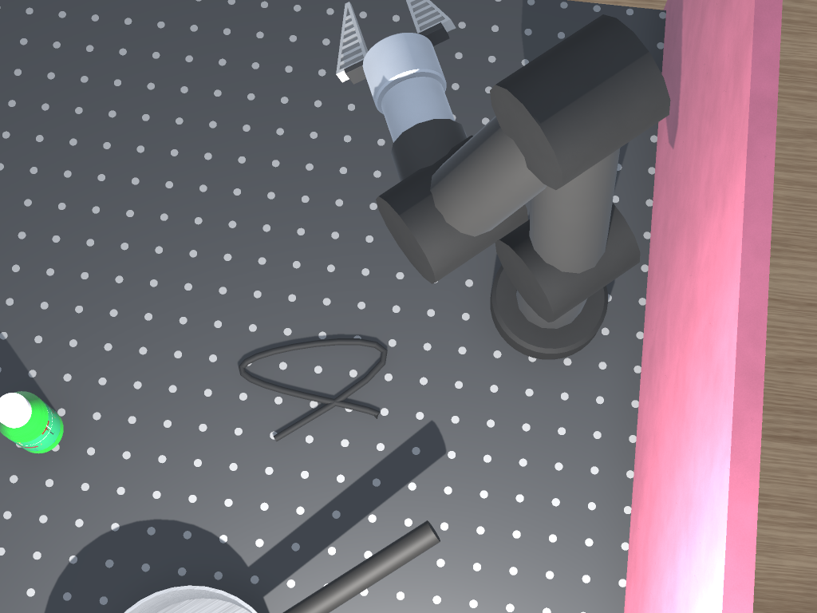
Let me know the depth of the spot at pixel (707, 286). Answer in cm. No need to be exact.
Answer: 114cm
how far away is the bottle at (29, 422) from the camera in this shot
Answer in cm. No need to be exact.
Answer: 134cm
Could you estimate how far the spot at pixel (377, 186) is from the camera? Answer in cm. No need to be exact.
Answer: 150cm
Using depth, how far is the bottle at (29, 422) from the spot at pixel (787, 263)? Answer in cm. No need to be exact.
Answer: 127cm
Which lies at a shorter distance from the camera: the spot at pixel (787, 263) or the spot at pixel (348, 390)?
Answer: the spot at pixel (348, 390)
the depth at the spot at pixel (76, 112)? Answer in cm. No need to be exact.
Answer: 152cm
Tell me how far into the scene the spot at pixel (41, 69) sits, measured from the camera. Answer in cm. No need to be exact.
Answer: 153cm
How far is the spot at pixel (530, 55) from me, looking through this camera? Answer in cm. No need to be exact.
Answer: 154cm
